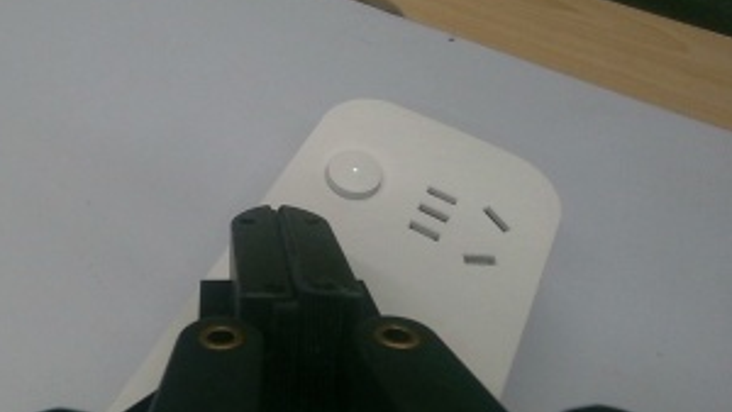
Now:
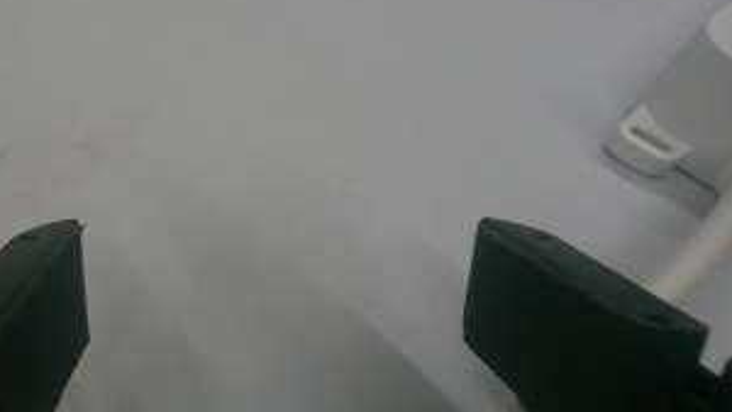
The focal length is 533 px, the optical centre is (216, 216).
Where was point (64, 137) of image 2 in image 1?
out of view
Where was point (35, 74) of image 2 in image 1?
out of view
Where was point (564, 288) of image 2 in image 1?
on the gripper
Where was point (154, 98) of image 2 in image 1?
out of view
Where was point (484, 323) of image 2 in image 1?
on the gripper
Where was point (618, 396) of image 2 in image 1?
on the gripper
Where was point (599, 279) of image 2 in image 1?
on the gripper
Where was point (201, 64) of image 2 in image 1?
out of view
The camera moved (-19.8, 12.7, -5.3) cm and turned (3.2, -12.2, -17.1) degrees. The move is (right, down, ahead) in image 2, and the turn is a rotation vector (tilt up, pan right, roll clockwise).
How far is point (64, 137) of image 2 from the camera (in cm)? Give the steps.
In image 1: out of view, so can't triangulate
Estimated depth ≈ 15.1 cm
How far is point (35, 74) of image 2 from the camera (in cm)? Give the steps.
In image 1: out of view, so can't triangulate
Estimated depth ≈ 16.7 cm
